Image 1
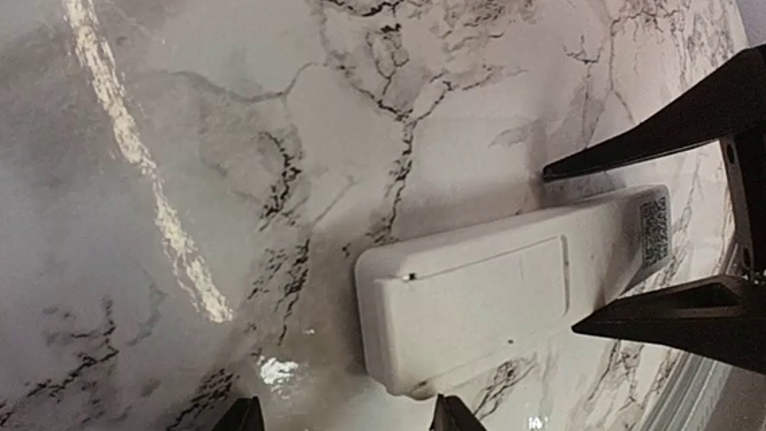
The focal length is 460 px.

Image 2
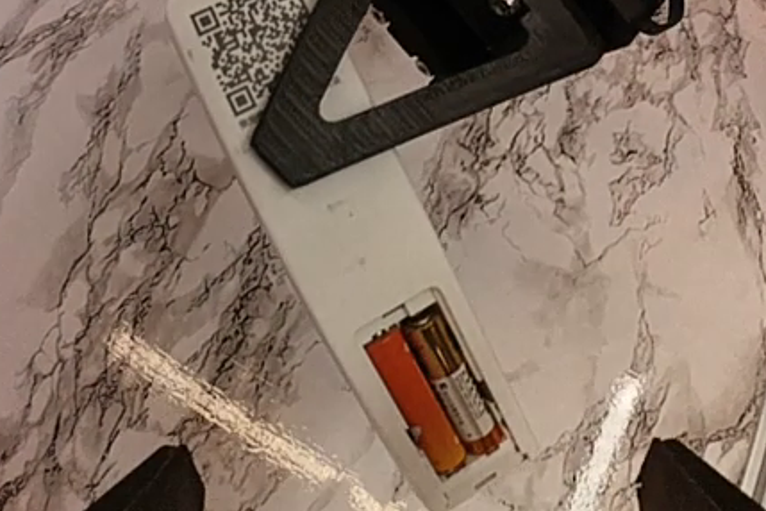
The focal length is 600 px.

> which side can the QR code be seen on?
left
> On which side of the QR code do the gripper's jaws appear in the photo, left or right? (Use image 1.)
left
